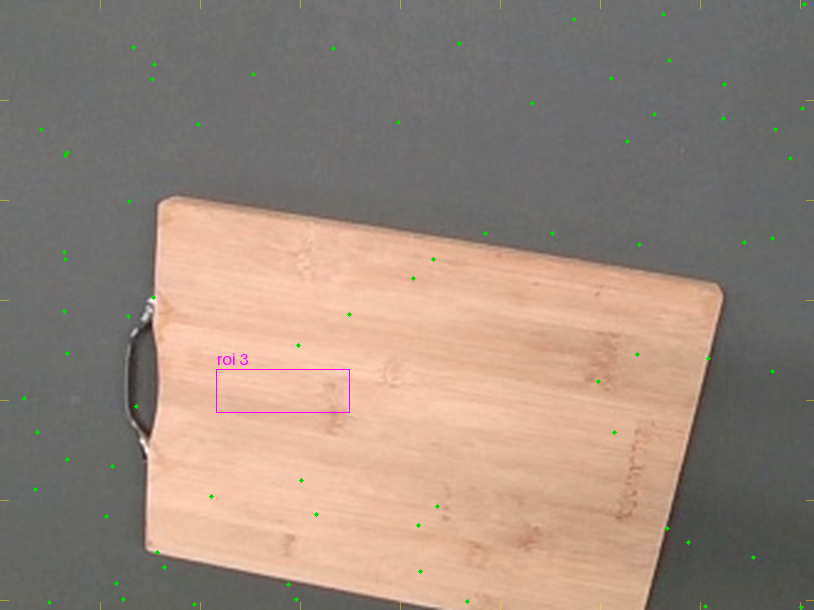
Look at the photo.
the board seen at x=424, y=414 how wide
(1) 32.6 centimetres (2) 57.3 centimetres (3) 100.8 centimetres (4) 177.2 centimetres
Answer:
(1)
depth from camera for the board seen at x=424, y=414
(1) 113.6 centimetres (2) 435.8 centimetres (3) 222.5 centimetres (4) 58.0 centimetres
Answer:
(4)
